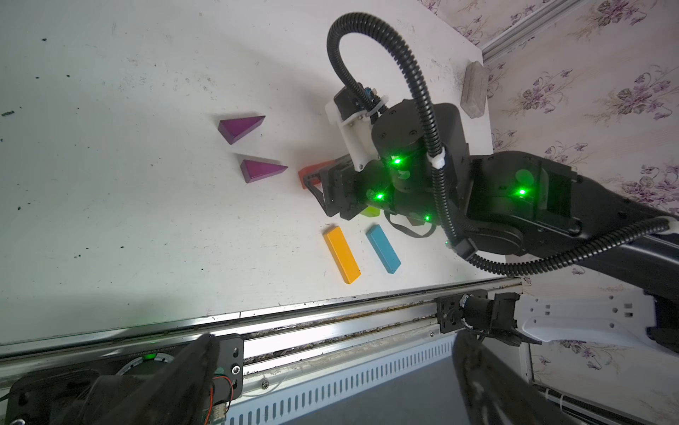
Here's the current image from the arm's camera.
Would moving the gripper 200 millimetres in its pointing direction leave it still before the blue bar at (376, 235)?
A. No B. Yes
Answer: B
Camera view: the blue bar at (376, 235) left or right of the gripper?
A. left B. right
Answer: B
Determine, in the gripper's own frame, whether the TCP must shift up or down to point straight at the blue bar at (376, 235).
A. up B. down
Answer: B
